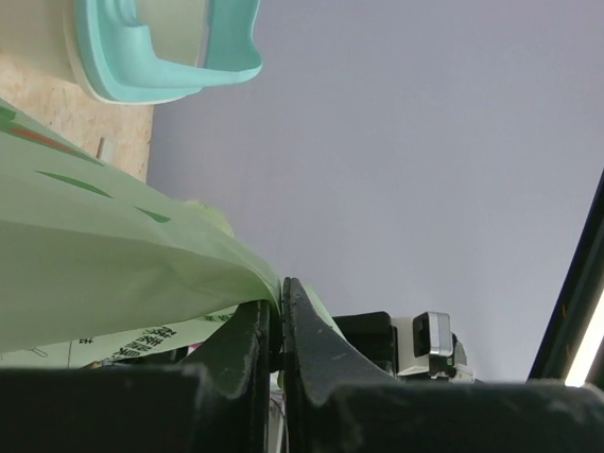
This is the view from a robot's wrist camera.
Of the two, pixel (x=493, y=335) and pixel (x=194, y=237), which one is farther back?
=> pixel (x=493, y=335)
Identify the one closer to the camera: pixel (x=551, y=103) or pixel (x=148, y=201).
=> pixel (x=148, y=201)
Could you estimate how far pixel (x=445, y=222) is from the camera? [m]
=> 0.997
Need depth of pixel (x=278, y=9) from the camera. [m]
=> 0.877
